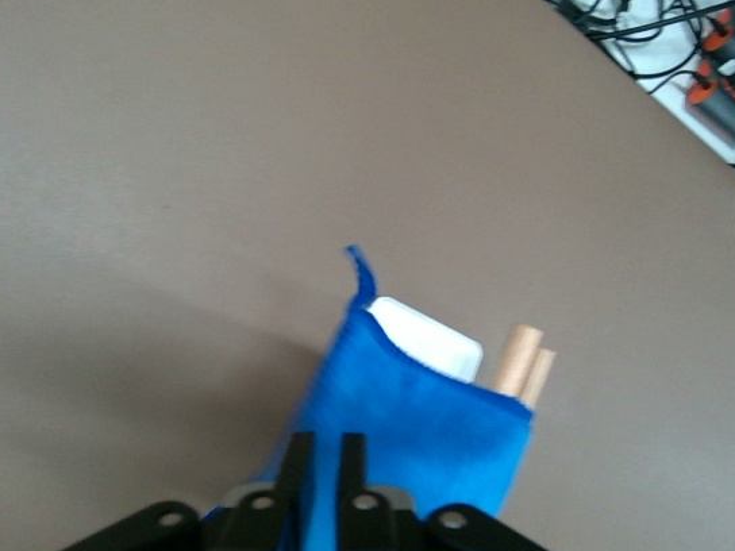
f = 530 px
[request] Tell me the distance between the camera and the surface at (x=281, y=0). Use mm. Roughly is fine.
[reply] 379 mm.
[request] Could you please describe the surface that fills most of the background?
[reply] A plain, smooth, greyish-brown surface
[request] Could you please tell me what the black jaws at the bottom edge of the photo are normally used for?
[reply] Gripping and holding objects
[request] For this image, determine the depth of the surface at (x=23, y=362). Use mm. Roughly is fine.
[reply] 302 mm.
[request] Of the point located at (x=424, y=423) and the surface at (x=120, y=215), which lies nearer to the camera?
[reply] The point located at (x=424, y=423).
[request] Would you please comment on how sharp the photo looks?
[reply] The photo is somewhat soft and blurry, with little fine detail.
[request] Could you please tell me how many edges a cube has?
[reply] Twelve edges
